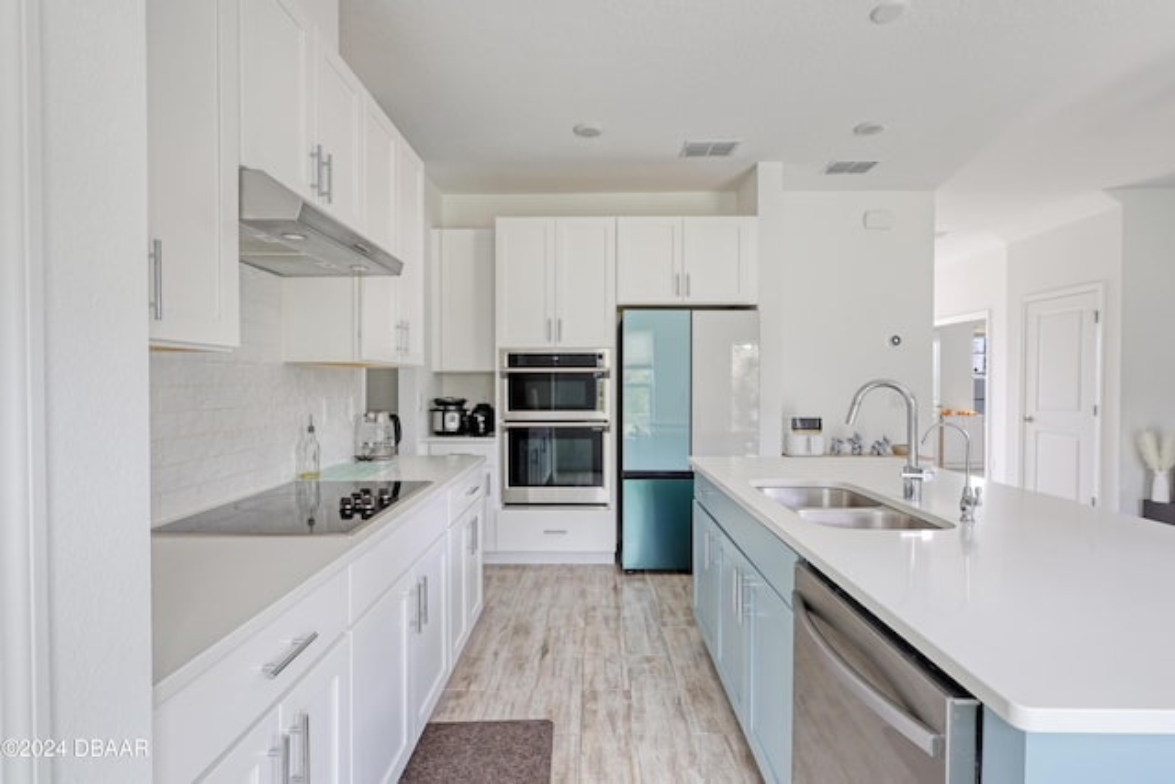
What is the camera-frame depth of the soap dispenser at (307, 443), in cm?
246.7
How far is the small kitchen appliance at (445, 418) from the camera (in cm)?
425.0
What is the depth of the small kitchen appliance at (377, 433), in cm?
305.5
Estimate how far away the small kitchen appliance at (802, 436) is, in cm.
424.6
